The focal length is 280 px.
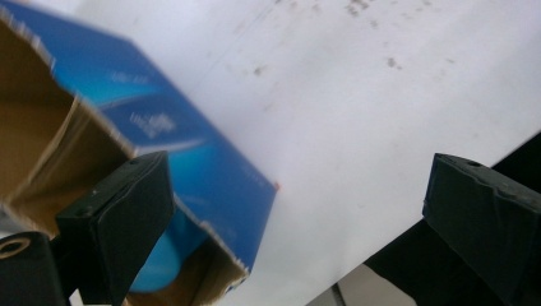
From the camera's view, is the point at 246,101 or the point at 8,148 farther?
the point at 246,101

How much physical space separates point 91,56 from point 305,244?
0.29m

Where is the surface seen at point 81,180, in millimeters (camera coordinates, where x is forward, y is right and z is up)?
(238, -164, -23)

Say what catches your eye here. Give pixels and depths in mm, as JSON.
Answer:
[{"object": "box", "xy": [190, 153], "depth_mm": 227}]

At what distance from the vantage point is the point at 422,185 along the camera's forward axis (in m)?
0.32

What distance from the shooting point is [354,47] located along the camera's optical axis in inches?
11.55

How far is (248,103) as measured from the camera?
31.7 centimetres

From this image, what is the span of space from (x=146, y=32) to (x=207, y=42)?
0.237ft

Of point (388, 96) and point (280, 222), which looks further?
point (280, 222)

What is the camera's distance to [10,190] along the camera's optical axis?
19.4 cm

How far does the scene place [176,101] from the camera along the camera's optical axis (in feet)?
0.94

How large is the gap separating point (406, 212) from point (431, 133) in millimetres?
96

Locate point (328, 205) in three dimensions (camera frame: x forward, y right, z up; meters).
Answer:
(0.333, 0.069, -0.063)

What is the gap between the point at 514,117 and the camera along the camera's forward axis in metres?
0.29

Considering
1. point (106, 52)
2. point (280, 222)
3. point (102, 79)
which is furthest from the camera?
point (280, 222)

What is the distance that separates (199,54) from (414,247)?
16.89 inches

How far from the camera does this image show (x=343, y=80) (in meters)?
0.30

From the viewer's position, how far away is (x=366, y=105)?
0.999 feet
